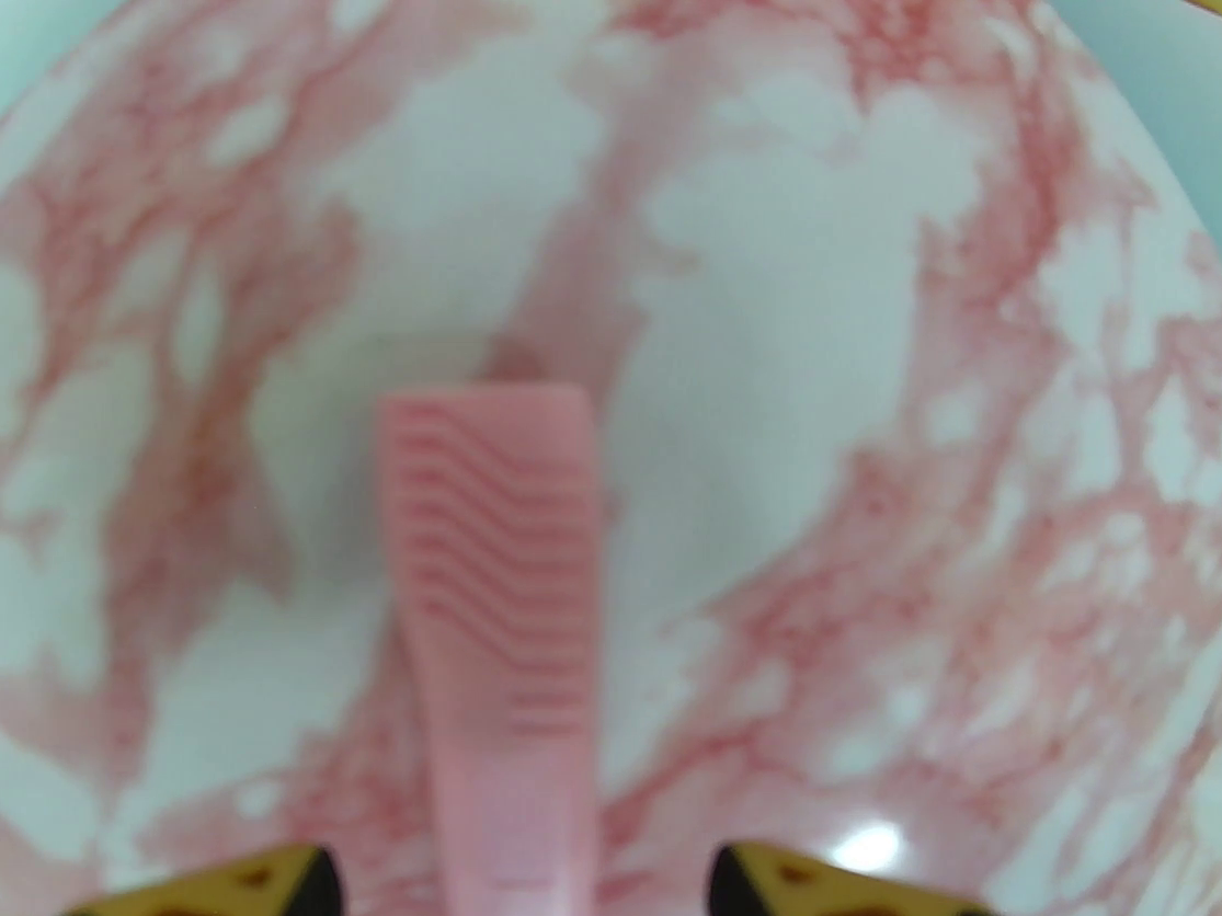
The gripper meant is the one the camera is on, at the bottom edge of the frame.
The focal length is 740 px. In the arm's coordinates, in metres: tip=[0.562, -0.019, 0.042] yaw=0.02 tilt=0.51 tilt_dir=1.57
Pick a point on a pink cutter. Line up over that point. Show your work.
Pink cutter: at (489, 678)
Spot straight below the gripper: (536, 801)
Offset right in the picture ≈ -0.009 m
Offset up in the picture ≈ 0.024 m
Picture right, in the arm's axes = (cos(yaw), sin(yaw)) = (cos(0.02), sin(0.02)) = (1.000, 0.020)
Picture up, in the arm's axes = (-sin(yaw), cos(yaw)) = (-0.020, 1.000)
Move = offset right × picture right + offset up × picture up = -0.009 × (1.000, 0.020) + 0.024 × (-0.020, 1.000) = (-0.009, 0.024) m
Goal = tip + move = (0.562, -0.019) + (-0.009, 0.024) = (0.553, 0.005) m
Distance to move = √((-0.009)² + 0.024²) = 0.026 m
Lined up before moving (within 0.02 m)? 0.026 ≥ 0.02, so no
